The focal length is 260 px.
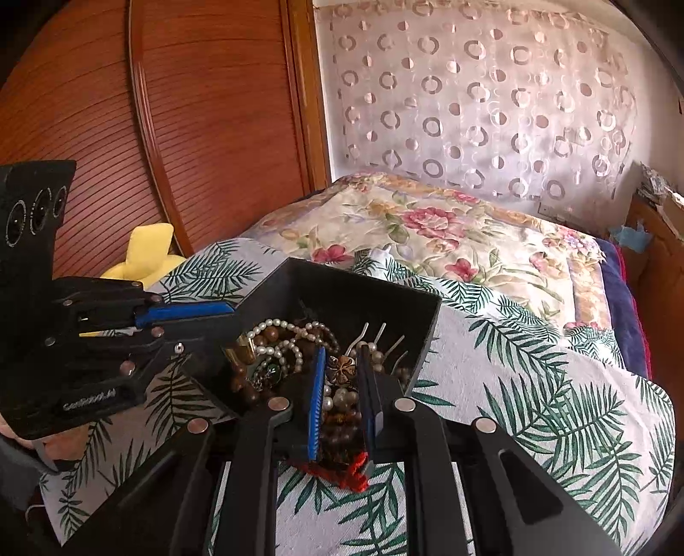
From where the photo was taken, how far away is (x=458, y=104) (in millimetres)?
1315

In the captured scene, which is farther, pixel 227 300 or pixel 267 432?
pixel 227 300

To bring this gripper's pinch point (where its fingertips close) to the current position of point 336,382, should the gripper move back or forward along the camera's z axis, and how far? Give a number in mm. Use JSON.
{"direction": "forward", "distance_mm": 23}

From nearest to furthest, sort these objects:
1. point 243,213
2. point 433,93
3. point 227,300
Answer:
point 227,300 < point 243,213 < point 433,93

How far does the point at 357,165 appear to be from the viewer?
2.048 metres

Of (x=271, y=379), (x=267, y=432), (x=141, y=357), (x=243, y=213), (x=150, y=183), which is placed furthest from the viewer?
(x=243, y=213)

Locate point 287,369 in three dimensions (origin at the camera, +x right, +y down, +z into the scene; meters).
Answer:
(-0.040, 0.060, 0.187)

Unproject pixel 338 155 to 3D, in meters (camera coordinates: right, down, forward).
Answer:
(-0.020, -1.146, 2.076)

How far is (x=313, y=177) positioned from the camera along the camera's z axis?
1.262 meters

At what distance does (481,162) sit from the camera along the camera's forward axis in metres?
1.494

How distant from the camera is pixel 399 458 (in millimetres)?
65

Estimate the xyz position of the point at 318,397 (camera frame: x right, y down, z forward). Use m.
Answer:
(-0.008, 0.037, 0.084)

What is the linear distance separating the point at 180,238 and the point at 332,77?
5.895 ft

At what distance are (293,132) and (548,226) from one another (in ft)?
4.061

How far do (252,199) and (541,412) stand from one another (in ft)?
3.649

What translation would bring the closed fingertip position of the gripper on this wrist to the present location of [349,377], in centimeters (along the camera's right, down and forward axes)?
(0.4, 1.8, 2.5)

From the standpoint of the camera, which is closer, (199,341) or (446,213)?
(199,341)

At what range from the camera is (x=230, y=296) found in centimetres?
27.9

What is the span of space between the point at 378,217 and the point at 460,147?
1.124 m

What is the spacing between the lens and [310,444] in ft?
0.218

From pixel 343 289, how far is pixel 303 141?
1.181 m

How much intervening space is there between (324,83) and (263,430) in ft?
7.750

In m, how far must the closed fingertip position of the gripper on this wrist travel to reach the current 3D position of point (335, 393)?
0.030

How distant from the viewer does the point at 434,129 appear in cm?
152.9

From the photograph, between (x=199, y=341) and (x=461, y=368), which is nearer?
(x=199, y=341)

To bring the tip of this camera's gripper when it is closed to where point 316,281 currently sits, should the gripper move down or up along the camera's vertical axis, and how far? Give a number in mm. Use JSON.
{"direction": "up", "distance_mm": 42}

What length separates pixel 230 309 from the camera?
141mm
